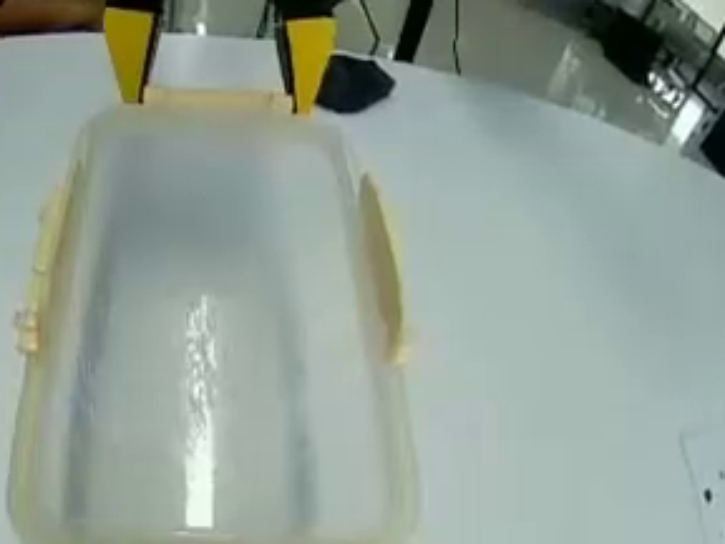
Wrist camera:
- Tell me the distance from the viewpoint to the spot at pixel (620, 248). (in cm)
= 47.8
- Looking at this photo, what's the depth of the spot at pixel (366, 91), in cm?
= 47.3
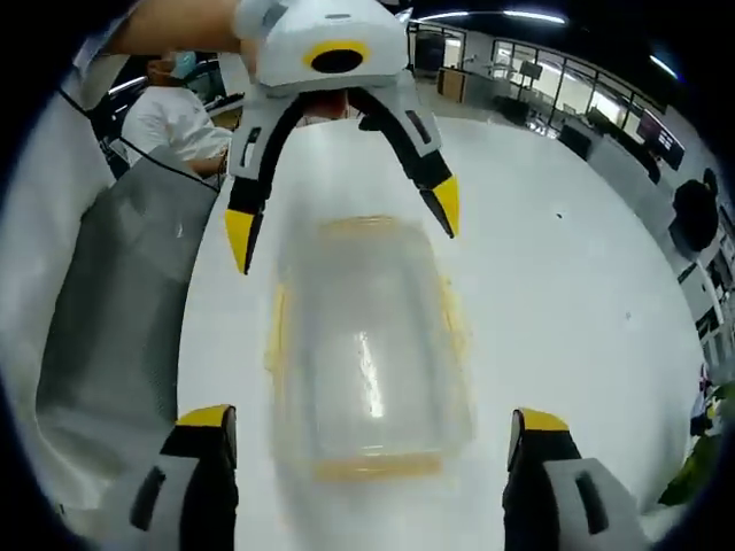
- Tell me the distance from the viewpoint to the spot at pixel (385, 296). (in cm)
= 23.5
- Looking at this photo, what's the depth of the spot at pixel (180, 272), in cm?
= 26.5
